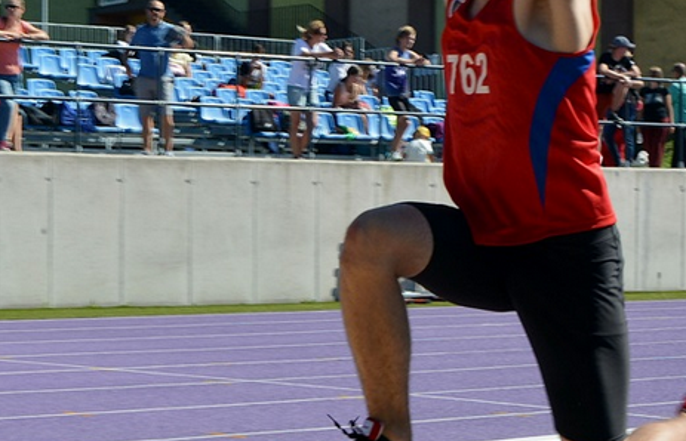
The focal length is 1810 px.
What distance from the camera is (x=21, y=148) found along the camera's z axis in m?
21.0

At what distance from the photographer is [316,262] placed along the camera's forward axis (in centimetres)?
2329

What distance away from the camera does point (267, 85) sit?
23.0 meters

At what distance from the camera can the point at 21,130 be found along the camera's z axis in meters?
21.0

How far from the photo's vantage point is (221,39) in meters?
39.6

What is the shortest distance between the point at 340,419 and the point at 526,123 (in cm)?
644

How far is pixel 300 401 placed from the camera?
11.7m

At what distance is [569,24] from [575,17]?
0.08 feet

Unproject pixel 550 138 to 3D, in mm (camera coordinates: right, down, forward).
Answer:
(523, -208, 4609)

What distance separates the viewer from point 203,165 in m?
22.1

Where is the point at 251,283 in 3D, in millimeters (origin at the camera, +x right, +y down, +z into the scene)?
(-1151, 789, 22654)

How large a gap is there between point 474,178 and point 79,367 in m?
9.43

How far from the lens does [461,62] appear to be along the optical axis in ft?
15.4

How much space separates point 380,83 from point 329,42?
1841 centimetres

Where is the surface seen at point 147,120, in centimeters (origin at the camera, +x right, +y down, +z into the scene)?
(-236, -121, 2176)

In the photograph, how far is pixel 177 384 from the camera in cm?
1266
